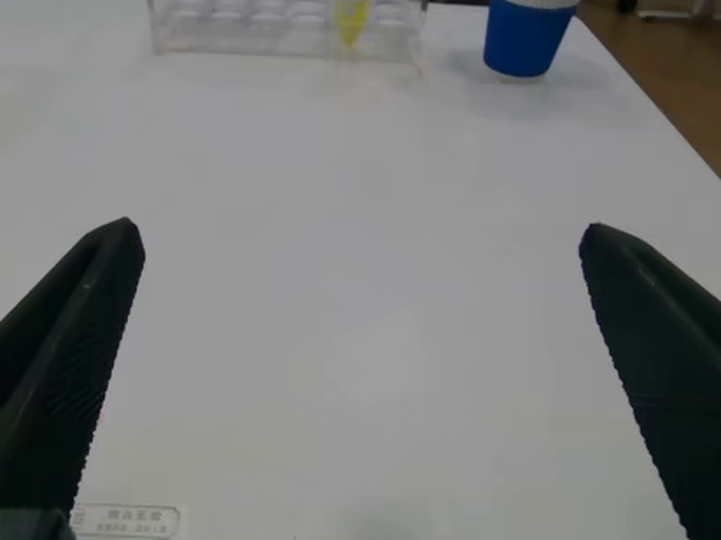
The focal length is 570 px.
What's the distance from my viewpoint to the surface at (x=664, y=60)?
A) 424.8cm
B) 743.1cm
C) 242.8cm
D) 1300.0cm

C)

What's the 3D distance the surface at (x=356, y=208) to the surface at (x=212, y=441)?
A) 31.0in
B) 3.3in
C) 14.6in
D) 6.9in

D)

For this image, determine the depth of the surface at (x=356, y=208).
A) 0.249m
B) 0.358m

B)

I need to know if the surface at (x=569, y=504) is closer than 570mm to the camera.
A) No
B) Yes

B)

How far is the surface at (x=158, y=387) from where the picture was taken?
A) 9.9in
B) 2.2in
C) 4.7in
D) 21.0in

A)

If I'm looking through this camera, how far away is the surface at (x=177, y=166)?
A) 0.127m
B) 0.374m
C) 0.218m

B)

